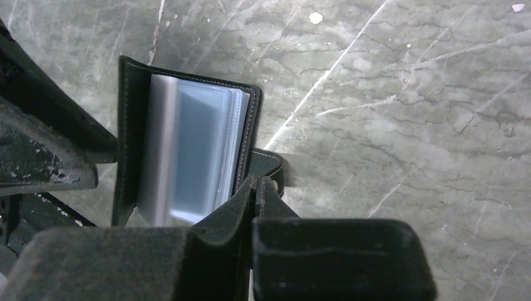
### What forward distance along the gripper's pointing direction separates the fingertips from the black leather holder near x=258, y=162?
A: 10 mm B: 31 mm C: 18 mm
B

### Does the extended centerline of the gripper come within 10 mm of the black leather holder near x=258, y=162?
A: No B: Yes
A

